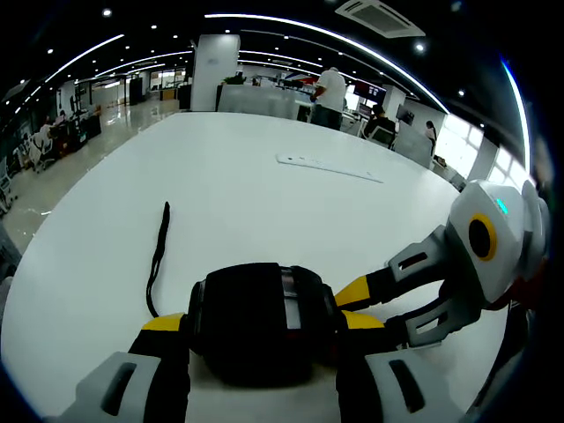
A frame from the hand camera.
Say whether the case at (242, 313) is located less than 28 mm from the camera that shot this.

nope

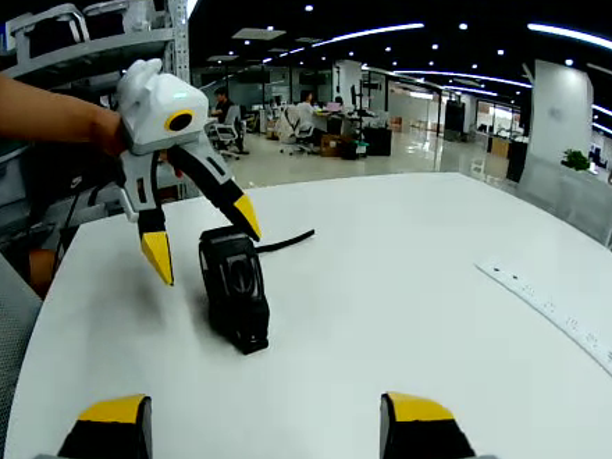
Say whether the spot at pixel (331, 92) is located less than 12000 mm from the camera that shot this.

yep

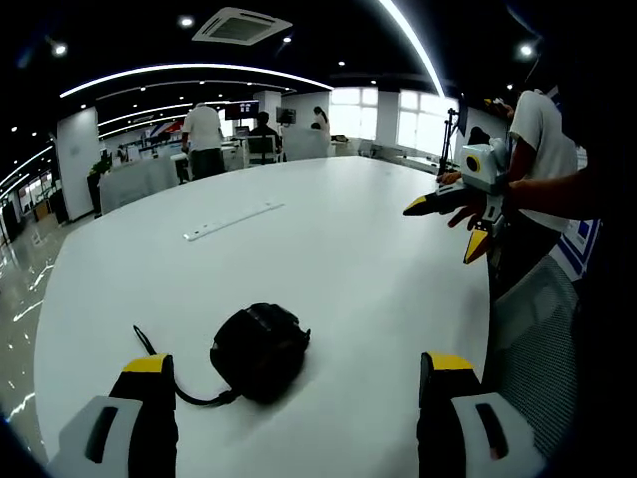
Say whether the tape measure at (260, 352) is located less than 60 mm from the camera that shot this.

nope

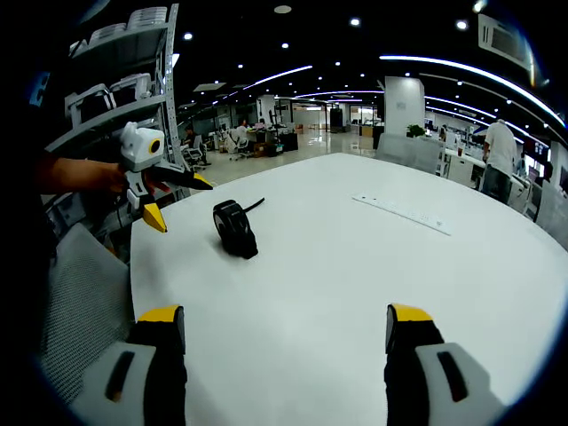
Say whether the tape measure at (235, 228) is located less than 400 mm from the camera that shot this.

yep

